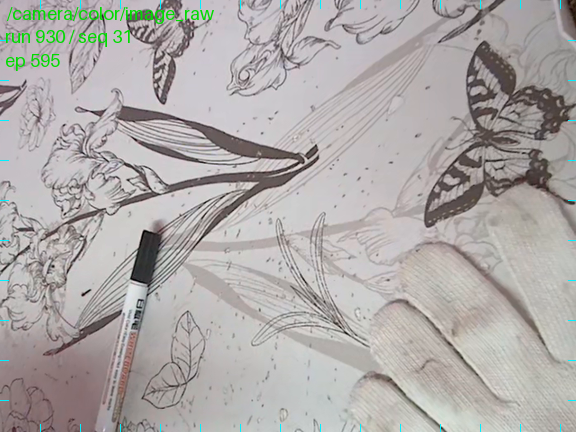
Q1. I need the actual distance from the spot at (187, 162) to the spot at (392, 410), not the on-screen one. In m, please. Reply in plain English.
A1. The distance is about 0.208 m.

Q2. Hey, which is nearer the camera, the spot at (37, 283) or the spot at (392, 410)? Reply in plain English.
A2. I'd say the spot at (392, 410).

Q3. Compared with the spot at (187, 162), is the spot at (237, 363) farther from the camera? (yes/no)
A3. No

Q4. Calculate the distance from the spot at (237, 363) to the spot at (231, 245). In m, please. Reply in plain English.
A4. Best guess: 0.069 m.

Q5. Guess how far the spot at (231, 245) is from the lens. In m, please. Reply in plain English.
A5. I'd say 0.355 m.

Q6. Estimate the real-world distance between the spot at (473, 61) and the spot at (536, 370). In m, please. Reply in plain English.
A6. They're about 0.145 m apart.

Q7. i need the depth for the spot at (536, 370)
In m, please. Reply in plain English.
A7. The depth is 0.247 m.

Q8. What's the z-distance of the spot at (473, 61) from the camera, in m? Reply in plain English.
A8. It's roughly 0.297 m from the lens.

